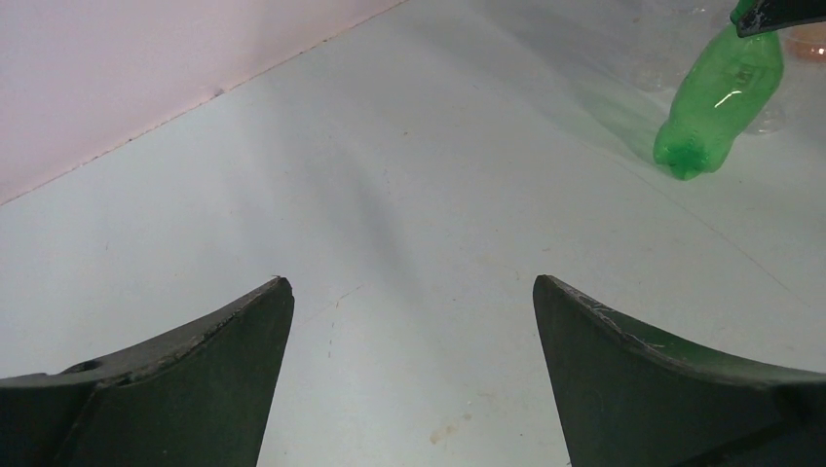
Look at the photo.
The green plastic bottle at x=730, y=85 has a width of 5.9 centimetres.
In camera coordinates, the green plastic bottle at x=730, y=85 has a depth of 29.5 centimetres.
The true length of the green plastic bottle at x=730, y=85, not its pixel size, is 12.8 centimetres.
